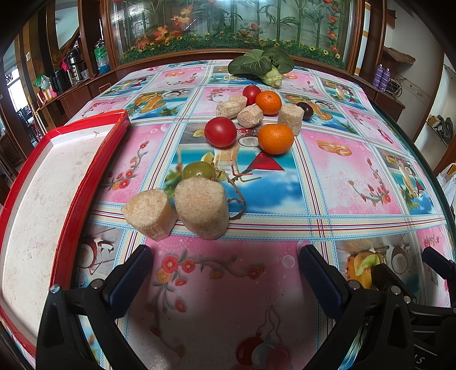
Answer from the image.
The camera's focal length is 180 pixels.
Need the closer of the red-rimmed white tray and the red tomato @ (221, 133) to the camera.
the red tomato
